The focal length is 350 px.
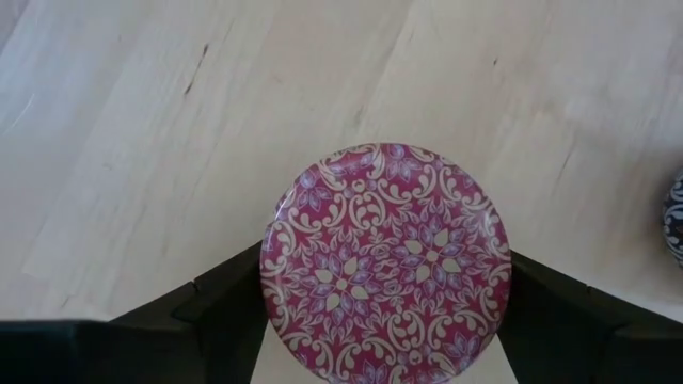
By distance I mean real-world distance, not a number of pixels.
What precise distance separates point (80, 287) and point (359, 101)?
0.124m

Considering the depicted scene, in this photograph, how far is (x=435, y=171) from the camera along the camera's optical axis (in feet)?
0.268

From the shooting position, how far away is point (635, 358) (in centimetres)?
5.4

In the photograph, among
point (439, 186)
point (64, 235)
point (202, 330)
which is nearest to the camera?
point (202, 330)

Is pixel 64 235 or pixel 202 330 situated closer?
pixel 202 330

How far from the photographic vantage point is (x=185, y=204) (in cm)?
12.8

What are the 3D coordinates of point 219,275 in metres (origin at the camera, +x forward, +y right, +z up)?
(0.078, -0.028, -0.018)

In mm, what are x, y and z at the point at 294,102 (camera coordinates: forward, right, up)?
(131, -19, 35)

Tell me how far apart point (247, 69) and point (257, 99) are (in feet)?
0.042

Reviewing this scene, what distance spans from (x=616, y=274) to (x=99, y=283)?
187 mm

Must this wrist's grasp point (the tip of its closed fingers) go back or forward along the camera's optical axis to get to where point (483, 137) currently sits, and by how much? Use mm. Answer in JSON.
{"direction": "forward", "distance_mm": 19}

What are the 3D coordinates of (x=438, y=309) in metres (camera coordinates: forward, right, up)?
(0.082, 0.022, -0.027)

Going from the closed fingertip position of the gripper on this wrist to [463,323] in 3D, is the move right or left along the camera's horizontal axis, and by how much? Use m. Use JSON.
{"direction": "right", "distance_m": 0.018}

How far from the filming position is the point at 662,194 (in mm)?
125

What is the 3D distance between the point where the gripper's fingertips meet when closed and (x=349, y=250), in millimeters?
29

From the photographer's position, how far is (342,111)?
131 mm

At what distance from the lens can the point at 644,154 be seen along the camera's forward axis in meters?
0.127

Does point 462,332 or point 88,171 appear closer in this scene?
point 462,332

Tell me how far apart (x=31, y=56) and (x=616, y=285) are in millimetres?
238

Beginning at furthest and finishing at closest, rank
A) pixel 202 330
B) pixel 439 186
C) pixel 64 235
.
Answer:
pixel 64 235, pixel 439 186, pixel 202 330

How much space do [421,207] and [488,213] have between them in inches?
0.63

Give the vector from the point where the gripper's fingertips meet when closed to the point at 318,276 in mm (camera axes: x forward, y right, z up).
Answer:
(-26, -16, 0)

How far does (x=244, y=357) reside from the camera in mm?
81

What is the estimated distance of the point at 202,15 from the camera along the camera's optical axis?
5.34 inches

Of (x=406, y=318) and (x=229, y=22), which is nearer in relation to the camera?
(x=406, y=318)

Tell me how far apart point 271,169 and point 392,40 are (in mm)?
68

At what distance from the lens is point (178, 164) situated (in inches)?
5.11
